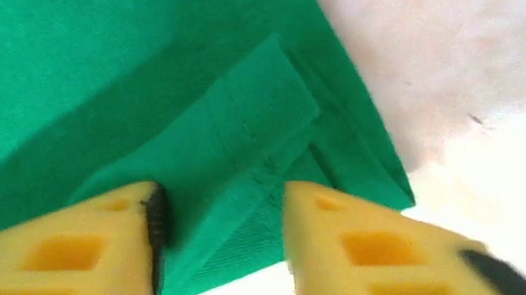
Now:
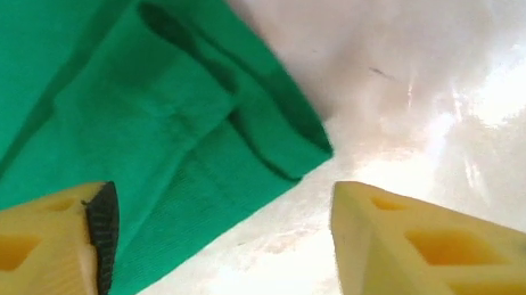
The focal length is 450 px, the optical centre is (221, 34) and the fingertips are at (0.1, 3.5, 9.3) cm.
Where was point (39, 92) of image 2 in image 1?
[90, 69]
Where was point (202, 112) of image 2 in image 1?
[279, 130]
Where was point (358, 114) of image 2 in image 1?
[445, 162]
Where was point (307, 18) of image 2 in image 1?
[410, 48]
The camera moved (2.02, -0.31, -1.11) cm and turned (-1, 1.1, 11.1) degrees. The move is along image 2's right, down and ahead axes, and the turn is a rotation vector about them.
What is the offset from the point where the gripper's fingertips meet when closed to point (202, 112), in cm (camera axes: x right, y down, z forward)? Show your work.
Match in image 1: (279, 130)
Lens distortion: small
With the camera's turn undone = (279, 130) rotated by (1, -1.1, -11.1) degrees = (287, 110)
Shift in x = 287 − 202 = 85 px
Pixels from centre = 287 − 221 = 66 px
Depth = (focal length × move right − pixels from centre × move ahead) / shift = (450 × 2.02 − 66 × (-1.11)) / 85 = (909 − (-73.26)) / 85 = 982.26 / 85 = 11.6 cm
Right of the camera = (x − centre x) × depth / focal length = (202 − 221) × 11.6 / 450 = -0.5 cm
Down from the camera = (y − centre y) × depth / focal length = (112 − 34) × 11.6 / 450 = 2.0 cm
Offset = (right, down, depth) − fingertips = (-0.5, 2.0, 11.6) − (0.1, 3.5, 9.3) = (-0.6, -1.5, 2.3) cm
Between the fingers? no
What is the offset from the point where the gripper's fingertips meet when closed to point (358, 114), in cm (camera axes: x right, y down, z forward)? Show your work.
Match in image 1: (445, 162)
Lens distortion: small
With the camera's turn undone = (445, 162) rotated by (1, -1.1, -11.1) degrees = (453, 108)
Shift in x = 453 − 358 = 95 px
Pixels from centre = 453 − 221 = 232 px
Depth = (focal length × move right − pixels from centre × move ahead) / shift = (450 × 2.02 − 232 × (-1.11)) / 95 = (909 − (-257.52)) / 95 = 1166.52 / 95 = 12.3 cm
Right of the camera = (x − centre x) × depth / focal length = (358 − 221) × 12.3 / 450 = 3.7 cm
Down from the camera = (y − centre y) × depth / focal length = (114 − 34) × 12.3 / 450 = 2.2 cm
Offset = (right, down, depth) − fingertips = (3.7, 2.2, 12.3) − (0.1, 3.5, 9.3) = (3.6, -1.3, 3.0) cm
Between the fingers? no
